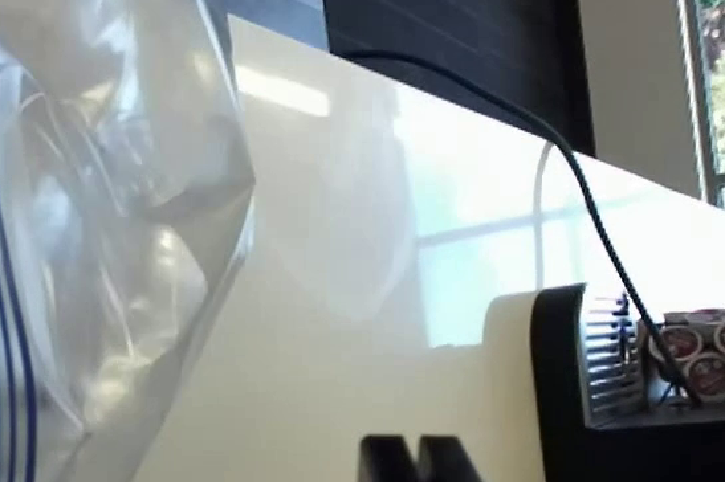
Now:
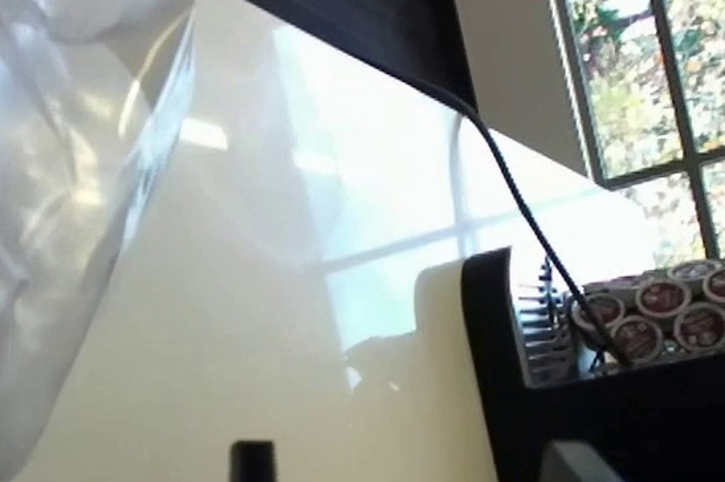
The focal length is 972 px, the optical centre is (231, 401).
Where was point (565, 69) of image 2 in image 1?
[685, 54]
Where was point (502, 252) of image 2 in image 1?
[577, 288]
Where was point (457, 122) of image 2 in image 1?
[546, 150]
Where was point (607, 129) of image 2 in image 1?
out of view
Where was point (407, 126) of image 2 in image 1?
[491, 160]
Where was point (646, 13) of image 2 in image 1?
out of view
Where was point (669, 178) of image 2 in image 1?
out of view
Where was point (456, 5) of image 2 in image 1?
out of view
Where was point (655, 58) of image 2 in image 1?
out of view
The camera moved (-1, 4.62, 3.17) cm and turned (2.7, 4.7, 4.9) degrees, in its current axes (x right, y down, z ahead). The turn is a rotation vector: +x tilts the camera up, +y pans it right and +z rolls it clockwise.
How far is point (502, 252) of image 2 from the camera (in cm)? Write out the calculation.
In image 1: (577, 288)
Lens distortion: small
Without the rotation = (577, 288) rotated by (-2.7, -4.7, -4.9) degrees = (480, 312)
Shift in y = 312 − 252 = 60 px
Pixels from centre = 312 − 401 = -89 px
Depth = (focal length × move down − pixels from centre × move ahead) / shift = (972 × 4.62 − (-89) × 3.17) / 60 = (4490.64 − (-282.13)) / 60 = 4772.77 / 60 = 79.5 cm
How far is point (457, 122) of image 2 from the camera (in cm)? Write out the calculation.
In image 1: (546, 150)
Lens distortion: small
Without the rotation = (546, 150) rotated by (-2.7, -4.7, -4.9) degrees = (437, 181)
Shift in y = 181 − 122 = 59 px
Pixels from centre = 181 − 401 = -220 px
Depth = (focal length × move down − pixels from centre × move ahead) / shift = (972 × 4.62 − (-220) × 3.17) / 59 = (4490.64 − (-697.4)) / 59 = 5188.04 / 59 = 87.9 cm
